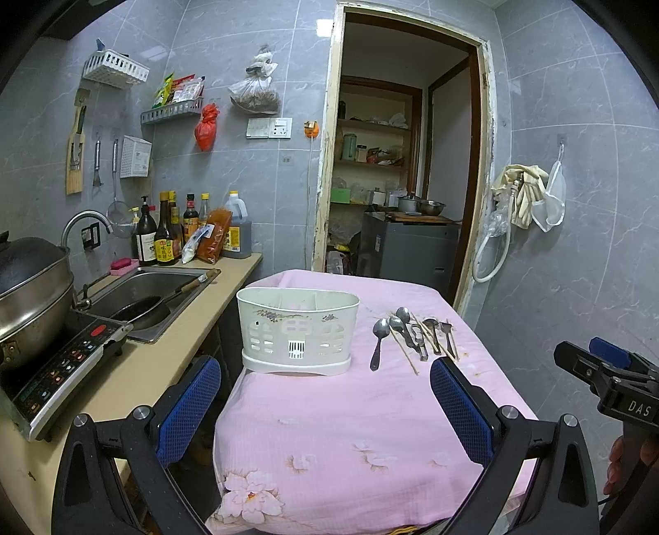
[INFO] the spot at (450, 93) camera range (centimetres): 127
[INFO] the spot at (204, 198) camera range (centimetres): 88
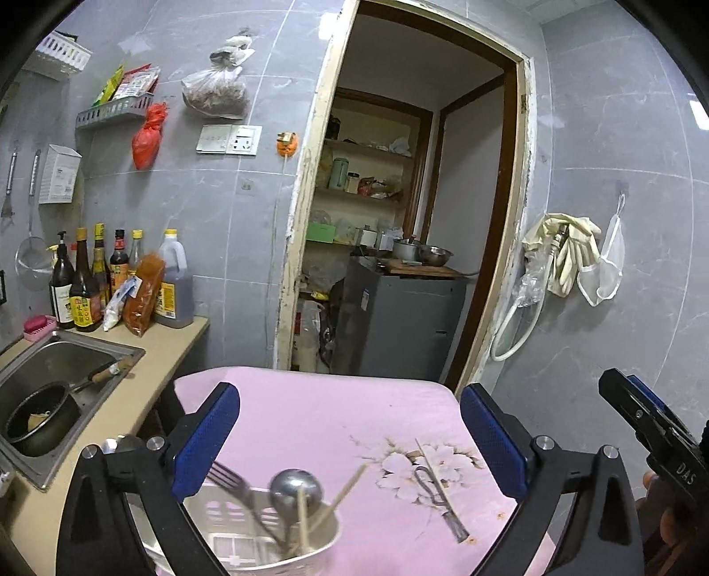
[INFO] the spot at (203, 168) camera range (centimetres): 58
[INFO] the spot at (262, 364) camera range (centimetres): 81
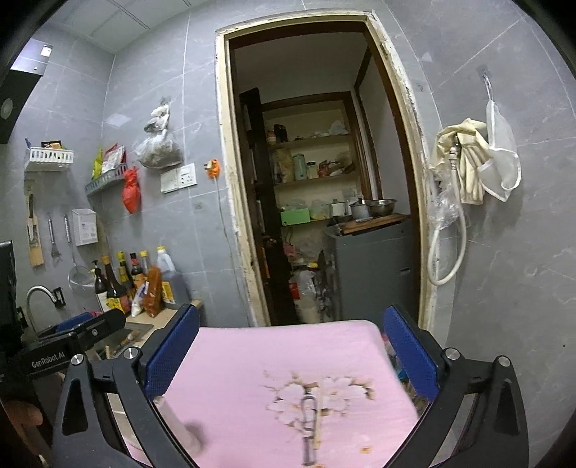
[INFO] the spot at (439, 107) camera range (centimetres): 59
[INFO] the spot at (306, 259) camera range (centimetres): 201
